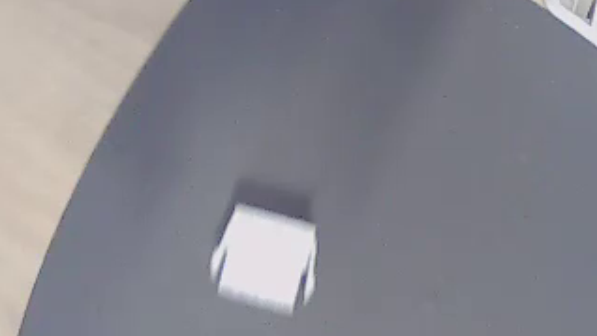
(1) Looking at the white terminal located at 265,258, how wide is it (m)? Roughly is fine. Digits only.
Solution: 0.03
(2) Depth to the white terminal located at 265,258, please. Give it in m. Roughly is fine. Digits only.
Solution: 0.16
